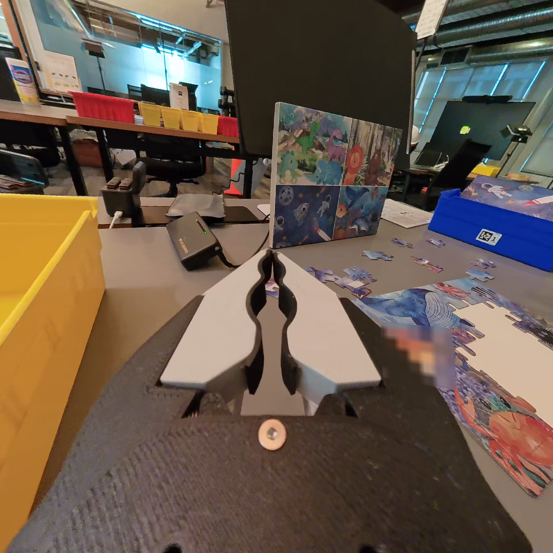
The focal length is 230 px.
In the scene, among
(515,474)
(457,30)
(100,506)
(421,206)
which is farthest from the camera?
(457,30)

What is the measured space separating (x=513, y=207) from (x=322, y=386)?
89.8 centimetres

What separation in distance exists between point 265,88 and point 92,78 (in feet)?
17.707

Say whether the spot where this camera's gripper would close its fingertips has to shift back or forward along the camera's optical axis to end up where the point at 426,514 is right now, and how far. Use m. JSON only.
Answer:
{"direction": "back", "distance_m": 0.113}

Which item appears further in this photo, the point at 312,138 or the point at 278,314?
the point at 312,138

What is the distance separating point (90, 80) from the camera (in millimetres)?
3768

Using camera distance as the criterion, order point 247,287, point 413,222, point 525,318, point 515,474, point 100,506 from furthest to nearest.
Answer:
point 413,222 > point 525,318 > point 515,474 > point 247,287 > point 100,506

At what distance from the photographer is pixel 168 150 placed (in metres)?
1.560

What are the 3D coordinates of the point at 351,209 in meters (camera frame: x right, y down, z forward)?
(0.158, -0.141, 0.491)

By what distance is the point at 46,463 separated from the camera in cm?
14.0

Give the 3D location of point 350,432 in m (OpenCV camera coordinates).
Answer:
(0.016, 0.034, 0.051)

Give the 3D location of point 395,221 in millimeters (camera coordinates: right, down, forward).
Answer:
(351, -160, 682)

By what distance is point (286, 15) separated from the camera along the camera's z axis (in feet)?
1.184

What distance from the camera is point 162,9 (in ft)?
14.089

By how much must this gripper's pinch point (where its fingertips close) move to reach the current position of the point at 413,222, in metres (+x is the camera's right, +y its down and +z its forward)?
(0.413, -0.149, 0.548)

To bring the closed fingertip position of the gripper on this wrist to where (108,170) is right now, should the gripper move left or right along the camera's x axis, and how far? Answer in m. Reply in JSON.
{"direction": "left", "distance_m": 1.152}

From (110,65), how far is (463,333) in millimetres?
6179

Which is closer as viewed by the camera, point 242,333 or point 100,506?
point 100,506

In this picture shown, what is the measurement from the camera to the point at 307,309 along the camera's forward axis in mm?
90

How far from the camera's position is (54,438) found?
0.494 feet

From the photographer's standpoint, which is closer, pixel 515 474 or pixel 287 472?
pixel 287 472

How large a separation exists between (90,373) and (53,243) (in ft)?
0.457

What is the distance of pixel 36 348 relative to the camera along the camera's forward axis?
0.122 metres

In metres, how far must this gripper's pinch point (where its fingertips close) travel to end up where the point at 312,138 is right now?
0.315

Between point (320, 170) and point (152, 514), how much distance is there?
0.447m

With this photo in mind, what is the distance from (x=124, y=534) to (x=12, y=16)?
19.941 feet

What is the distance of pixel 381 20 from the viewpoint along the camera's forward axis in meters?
0.458
